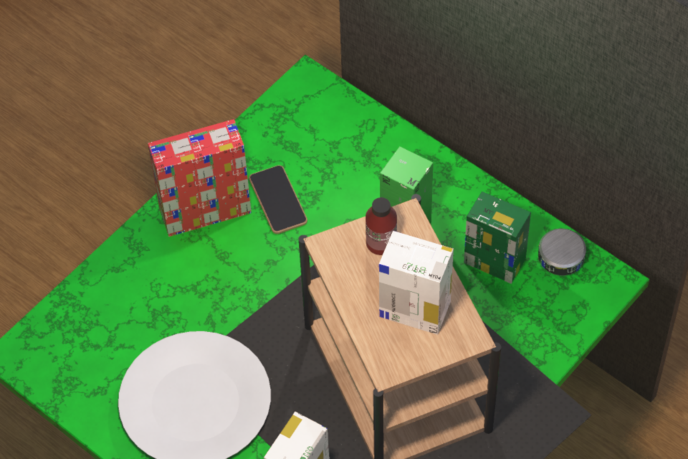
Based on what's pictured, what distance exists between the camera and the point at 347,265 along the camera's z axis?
10.115 ft

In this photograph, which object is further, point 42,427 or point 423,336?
point 42,427

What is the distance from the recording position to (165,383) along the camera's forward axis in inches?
129.46

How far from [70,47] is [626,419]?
63.71 inches

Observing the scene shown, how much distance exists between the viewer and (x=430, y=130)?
381.7cm

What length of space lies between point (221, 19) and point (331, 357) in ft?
4.897

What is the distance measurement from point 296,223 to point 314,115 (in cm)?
25.8

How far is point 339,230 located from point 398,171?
205 mm

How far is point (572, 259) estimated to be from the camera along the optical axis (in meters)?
3.378

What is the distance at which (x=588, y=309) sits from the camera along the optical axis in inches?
132.33

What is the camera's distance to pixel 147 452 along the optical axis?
3194 millimetres

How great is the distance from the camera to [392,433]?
3.215 m

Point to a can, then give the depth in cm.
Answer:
(562, 252), 338.8 cm

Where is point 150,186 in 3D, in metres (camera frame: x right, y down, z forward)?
(-0.443, -0.098, 4.299)

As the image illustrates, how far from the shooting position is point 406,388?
310.8 cm

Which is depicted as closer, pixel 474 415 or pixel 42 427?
pixel 474 415

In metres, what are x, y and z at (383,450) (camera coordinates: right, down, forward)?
(0.065, 0.366, 3.111)

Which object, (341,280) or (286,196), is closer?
(341,280)

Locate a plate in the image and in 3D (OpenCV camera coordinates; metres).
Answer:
[194,397], at (-0.261, 0.293, 3.272)
